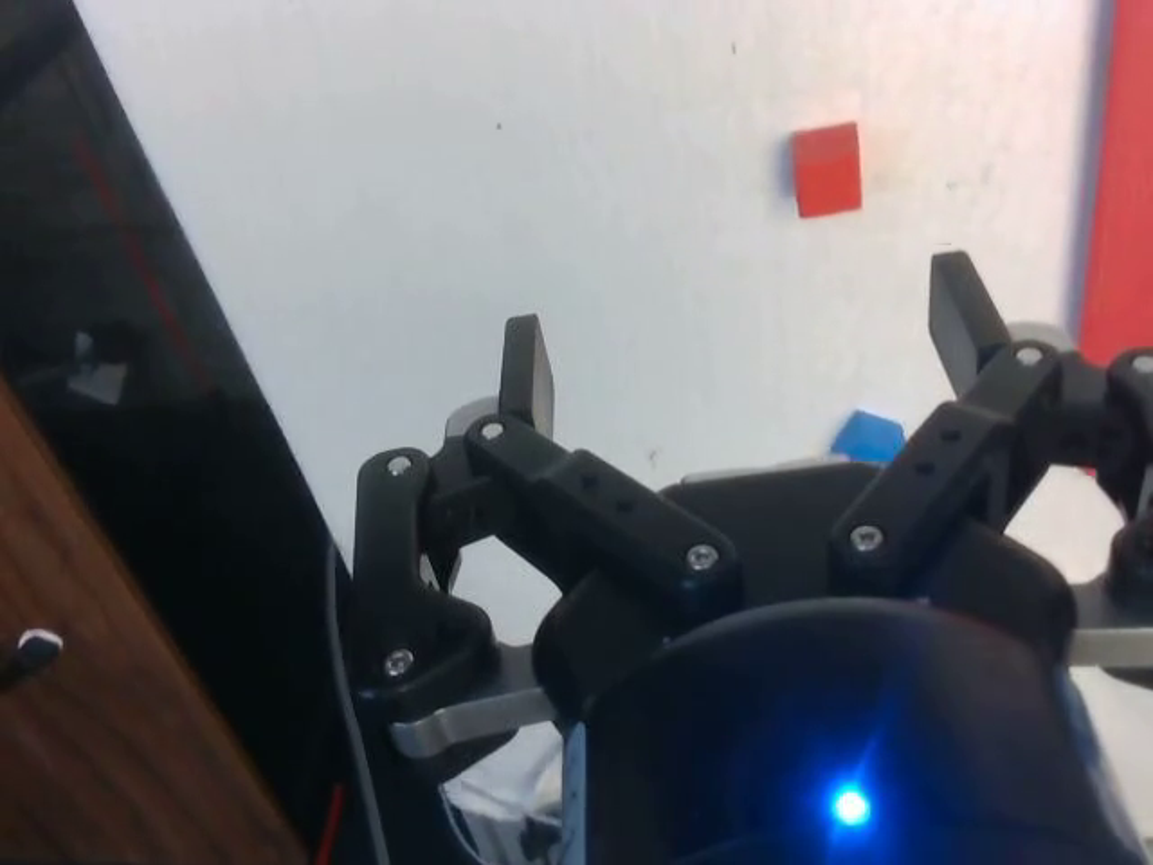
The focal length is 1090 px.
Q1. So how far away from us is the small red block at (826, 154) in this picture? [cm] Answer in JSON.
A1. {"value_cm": 49.2}

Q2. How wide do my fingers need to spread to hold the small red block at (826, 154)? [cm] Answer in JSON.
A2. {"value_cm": 2.7}

